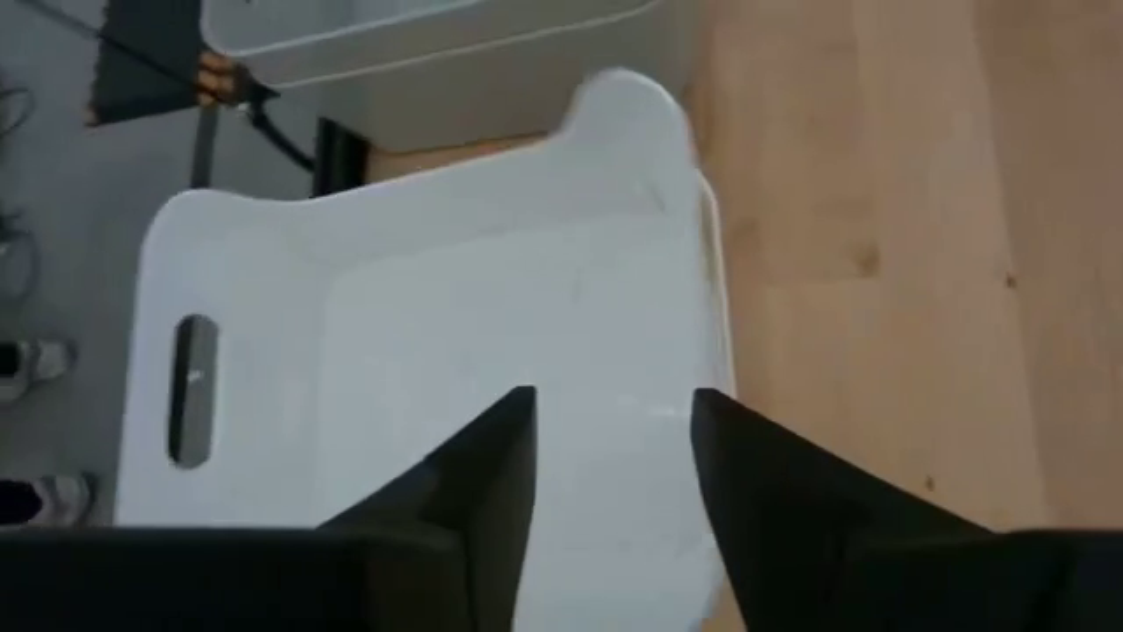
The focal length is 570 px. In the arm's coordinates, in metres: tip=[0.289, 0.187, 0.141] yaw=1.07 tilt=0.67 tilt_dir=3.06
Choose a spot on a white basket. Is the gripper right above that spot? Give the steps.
White basket: at (504, 271)
Going straight down, the gripper lands at: (694, 445)
Offset right in the image ≈ -0.077 m
Offset up in the image ≈ 0.078 m
Image right, in the arm's axes = (cos(yaw), sin(yaw)) = (cos(1.07), sin(1.07)) = (0.480, 0.877)
Image up, in the arm's axes = (-sin(yaw), cos(yaw)) = (-0.877, 0.480)
Move = offset right × image right + offset up × image up = -0.077 × (0.480, 0.877) + 0.078 × (-0.877, 0.480) = (-0.105, -0.030) m
Target = tip + move = (0.289, 0.187) + (-0.105, -0.030) = (0.184, 0.157) m
Length of the move = √((-0.105)² + (-0.030)²) = 0.109 m
Lined up (within 0.02 m)? 0.109 ≥ 0.02, so no
